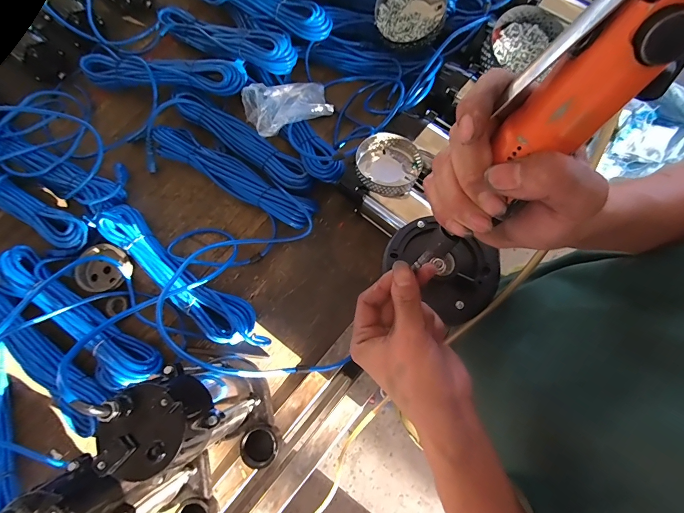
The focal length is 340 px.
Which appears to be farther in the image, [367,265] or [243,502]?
[243,502]

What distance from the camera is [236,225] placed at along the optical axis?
2.194 feet

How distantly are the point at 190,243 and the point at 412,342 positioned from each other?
1.734 ft

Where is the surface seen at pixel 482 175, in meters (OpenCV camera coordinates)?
(0.074, -0.043, 0.180)

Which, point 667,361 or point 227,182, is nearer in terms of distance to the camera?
point 667,361

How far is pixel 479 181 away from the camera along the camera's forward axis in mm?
182

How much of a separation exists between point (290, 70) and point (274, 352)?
53.9cm

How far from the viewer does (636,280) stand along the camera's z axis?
0.282m

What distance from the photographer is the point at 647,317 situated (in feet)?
0.833

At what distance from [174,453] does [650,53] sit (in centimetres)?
43.6

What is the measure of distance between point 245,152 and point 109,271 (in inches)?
13.55

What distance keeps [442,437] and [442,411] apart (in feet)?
0.062

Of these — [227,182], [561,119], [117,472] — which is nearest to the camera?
[561,119]

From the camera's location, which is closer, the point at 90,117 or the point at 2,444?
the point at 2,444

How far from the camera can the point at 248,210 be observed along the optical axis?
67.4 cm

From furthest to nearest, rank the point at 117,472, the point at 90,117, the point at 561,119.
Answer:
the point at 90,117 → the point at 117,472 → the point at 561,119

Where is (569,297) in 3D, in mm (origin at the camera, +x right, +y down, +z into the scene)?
(222, 40, 333)

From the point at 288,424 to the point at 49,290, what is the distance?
48.6 centimetres

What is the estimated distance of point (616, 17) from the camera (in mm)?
138

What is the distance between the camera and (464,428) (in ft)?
0.845

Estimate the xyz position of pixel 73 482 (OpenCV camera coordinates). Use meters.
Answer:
(-0.270, 0.227, 0.343)

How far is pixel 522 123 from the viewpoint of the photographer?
0.175m

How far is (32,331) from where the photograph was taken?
57.1 centimetres
